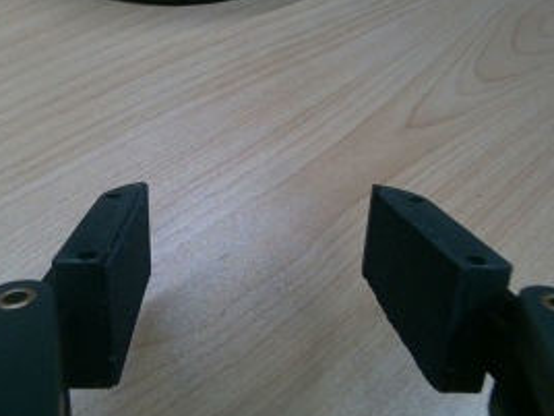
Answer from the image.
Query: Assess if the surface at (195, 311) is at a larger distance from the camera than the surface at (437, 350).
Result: yes
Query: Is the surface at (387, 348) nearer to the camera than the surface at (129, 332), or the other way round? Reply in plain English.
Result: Going with the surface at (129, 332).
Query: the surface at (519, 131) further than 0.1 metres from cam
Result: yes
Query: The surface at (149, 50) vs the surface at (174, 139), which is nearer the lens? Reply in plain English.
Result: The surface at (174, 139) is in front.
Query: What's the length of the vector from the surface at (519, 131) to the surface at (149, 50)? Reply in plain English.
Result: roughly 0.138 metres
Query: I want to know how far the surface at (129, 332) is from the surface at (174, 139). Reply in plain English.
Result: Close to 0.078 metres.
